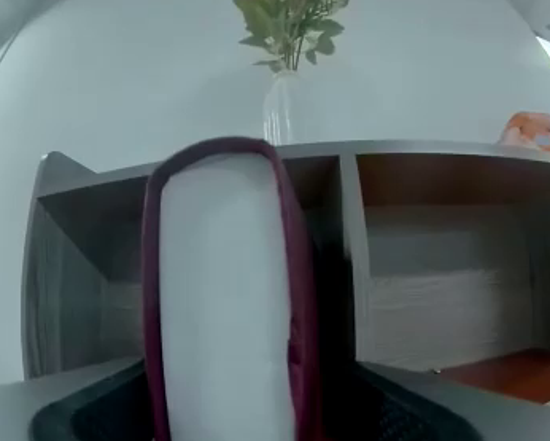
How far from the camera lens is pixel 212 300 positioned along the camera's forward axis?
5.9cm

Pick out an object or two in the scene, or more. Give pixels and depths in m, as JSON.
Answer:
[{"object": "book", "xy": [226, 365], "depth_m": 0.054}]

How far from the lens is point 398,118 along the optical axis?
32.2 centimetres

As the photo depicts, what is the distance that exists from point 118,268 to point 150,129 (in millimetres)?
237

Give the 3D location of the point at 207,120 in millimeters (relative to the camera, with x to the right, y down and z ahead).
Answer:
(-104, -160, 359)

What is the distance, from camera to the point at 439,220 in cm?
27.6

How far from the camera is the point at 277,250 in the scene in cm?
6.2

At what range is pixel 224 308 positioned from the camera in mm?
59

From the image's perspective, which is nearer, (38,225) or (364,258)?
(364,258)

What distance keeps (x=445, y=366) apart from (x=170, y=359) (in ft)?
1.065

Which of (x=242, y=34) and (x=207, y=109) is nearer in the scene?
(x=207, y=109)

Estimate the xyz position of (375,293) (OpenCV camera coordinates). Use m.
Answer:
(0.118, 0.082, 0.261)

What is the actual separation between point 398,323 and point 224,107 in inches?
15.24

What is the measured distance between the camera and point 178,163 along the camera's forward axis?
0.234 feet

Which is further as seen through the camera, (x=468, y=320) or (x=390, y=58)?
(x=390, y=58)

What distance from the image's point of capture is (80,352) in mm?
214

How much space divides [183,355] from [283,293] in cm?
3.2

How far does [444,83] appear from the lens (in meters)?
0.334
